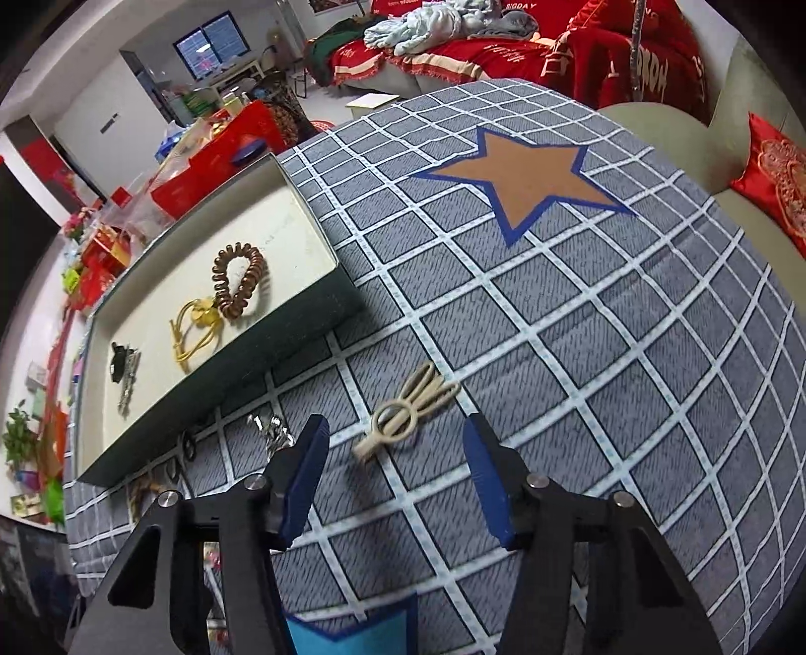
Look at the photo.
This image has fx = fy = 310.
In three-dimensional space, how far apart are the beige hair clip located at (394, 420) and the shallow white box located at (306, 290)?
Around 7.1 centimeters
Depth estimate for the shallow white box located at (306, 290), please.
Around 13.7 centimeters
